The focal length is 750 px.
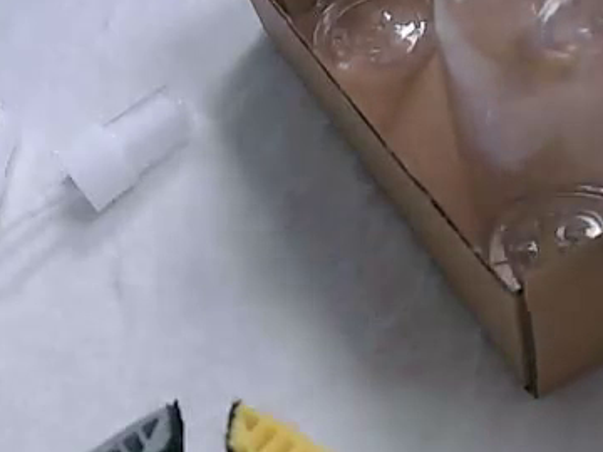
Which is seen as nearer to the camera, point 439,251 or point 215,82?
point 439,251

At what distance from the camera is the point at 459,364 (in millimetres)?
186

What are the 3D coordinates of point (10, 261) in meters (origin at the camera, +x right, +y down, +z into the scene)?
(-0.100, 0.012, 0.253)

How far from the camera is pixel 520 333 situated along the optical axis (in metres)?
0.150

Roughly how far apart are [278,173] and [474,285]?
0.288ft

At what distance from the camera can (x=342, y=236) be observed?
0.216 meters

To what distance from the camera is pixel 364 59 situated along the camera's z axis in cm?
25.1

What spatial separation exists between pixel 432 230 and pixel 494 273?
0.116ft

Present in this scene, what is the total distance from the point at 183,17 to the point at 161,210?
8.8 cm

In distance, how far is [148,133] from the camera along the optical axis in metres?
0.248

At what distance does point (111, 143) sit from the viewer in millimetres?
245

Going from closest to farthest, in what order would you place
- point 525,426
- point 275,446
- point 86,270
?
1. point 275,446
2. point 525,426
3. point 86,270

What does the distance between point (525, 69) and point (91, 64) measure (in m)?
0.211

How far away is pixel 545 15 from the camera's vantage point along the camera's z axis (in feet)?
0.387

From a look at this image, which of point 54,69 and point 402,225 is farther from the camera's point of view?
point 54,69

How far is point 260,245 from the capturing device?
0.732ft

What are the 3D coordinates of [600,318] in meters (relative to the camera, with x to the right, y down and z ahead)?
(0.059, 0.019, 0.155)

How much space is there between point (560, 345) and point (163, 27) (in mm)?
198

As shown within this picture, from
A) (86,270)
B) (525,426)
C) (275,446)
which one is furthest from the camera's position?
(86,270)

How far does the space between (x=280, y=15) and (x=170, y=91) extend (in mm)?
68

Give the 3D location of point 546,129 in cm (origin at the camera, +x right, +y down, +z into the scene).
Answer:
(4.1, -1.6, 13.4)

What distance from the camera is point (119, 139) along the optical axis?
0.808ft

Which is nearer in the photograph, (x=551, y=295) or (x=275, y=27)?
(x=551, y=295)
